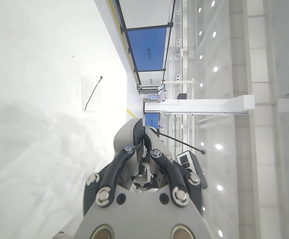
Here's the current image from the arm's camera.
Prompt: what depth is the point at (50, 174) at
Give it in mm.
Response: It's 178 millimetres away.

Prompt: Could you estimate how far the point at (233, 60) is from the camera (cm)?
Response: Looks like 311.5 centimetres.

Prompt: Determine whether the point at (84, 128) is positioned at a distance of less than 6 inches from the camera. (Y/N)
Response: N

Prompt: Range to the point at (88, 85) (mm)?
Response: 279 millimetres or so.

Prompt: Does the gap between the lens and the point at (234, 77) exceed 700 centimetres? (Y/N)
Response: N

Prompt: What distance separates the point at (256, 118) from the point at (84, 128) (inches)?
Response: About 139.4 inches.

